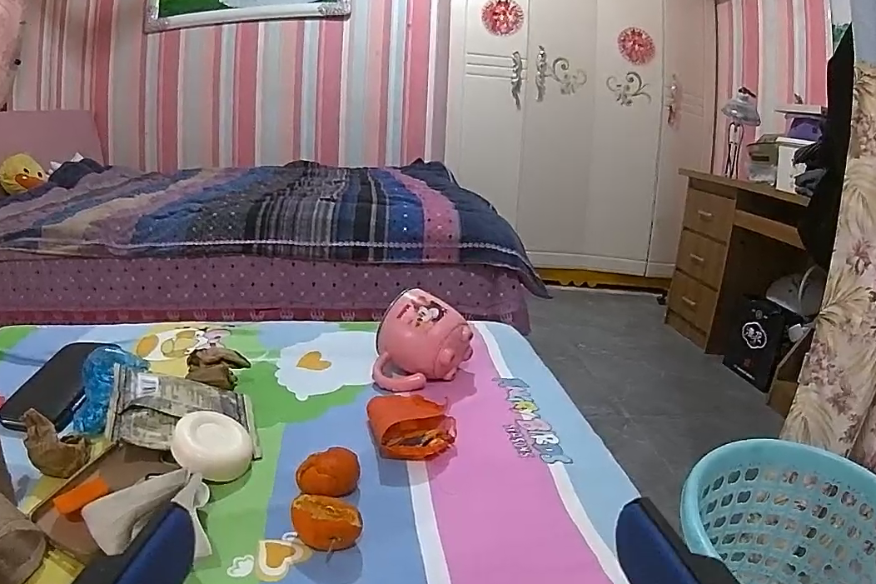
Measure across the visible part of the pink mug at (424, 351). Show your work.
Real size ≈ 8.4 cm
Edge pixels: (379, 326), (457, 369)
Size in the image = √((457 - 379)² + (369 - 326)²) = 89 px
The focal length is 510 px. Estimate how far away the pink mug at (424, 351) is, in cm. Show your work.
Distance from the camera = focal length × real size / size in the image = 510 × 8.4 / 89 = 48.1 cm
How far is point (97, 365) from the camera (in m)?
0.385
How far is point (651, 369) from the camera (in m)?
1.751
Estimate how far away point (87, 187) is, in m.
2.166
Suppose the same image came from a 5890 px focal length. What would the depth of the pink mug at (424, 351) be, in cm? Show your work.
Distance from the camera = focal length × real size / size in the image = 5890 × 8.4 / 89 = 555.9 cm
